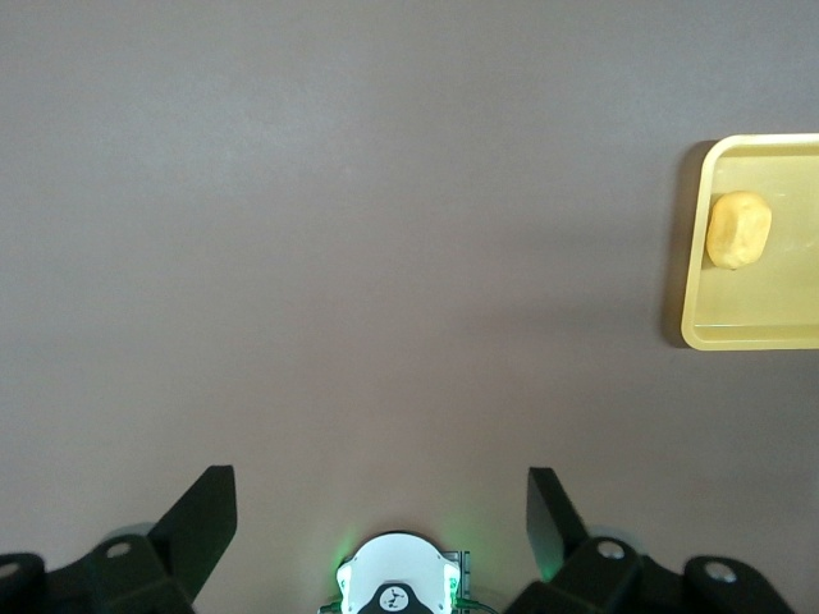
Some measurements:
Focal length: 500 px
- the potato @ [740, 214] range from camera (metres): 0.576
